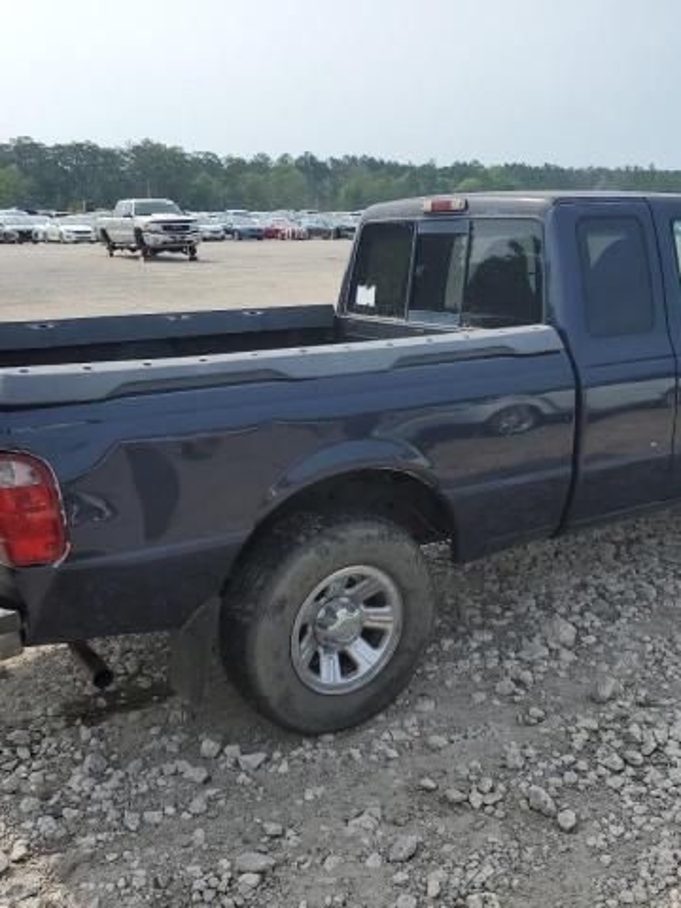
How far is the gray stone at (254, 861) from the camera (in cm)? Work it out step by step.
Opposite edges: (234, 862), (275, 863)
True size ≈ 12.7 cm
Size in the image = √((275 − 234)² + (863 − 862)²) = 41 px
Focal length ≈ 930 px
Depth = focal length × true size / size in the image = 930 × 12.7 / 41 = 288.1 cm
